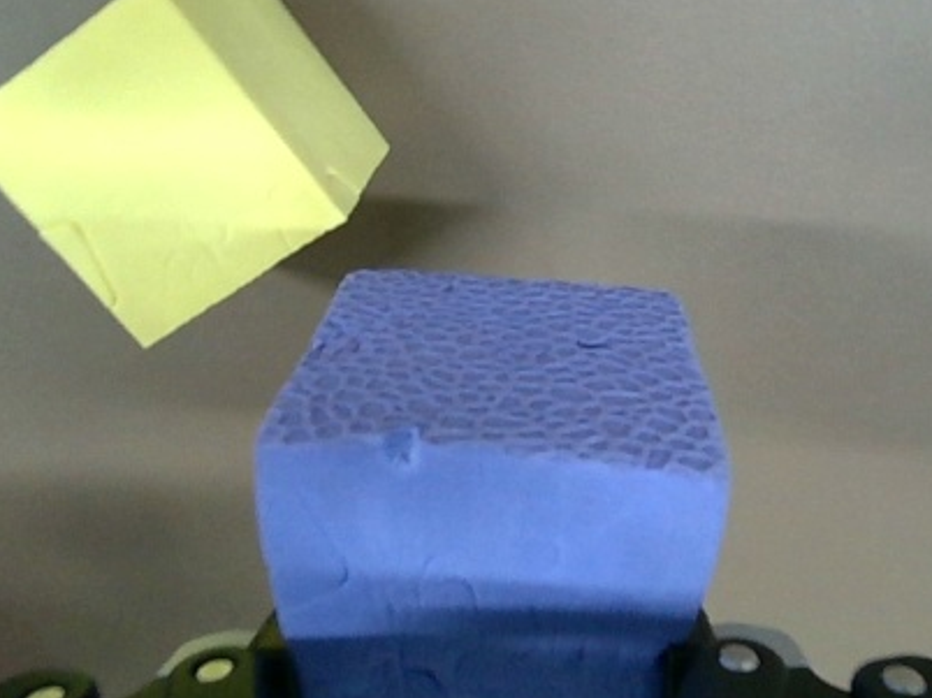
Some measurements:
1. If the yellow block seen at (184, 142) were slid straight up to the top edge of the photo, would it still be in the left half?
Yes.
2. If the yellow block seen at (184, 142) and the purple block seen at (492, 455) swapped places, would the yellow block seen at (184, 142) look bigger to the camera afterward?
Yes.
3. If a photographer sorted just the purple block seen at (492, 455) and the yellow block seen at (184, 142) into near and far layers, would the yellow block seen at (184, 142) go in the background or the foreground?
The background.
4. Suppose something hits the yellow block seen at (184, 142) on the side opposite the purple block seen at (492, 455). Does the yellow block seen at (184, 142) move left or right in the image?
Right.
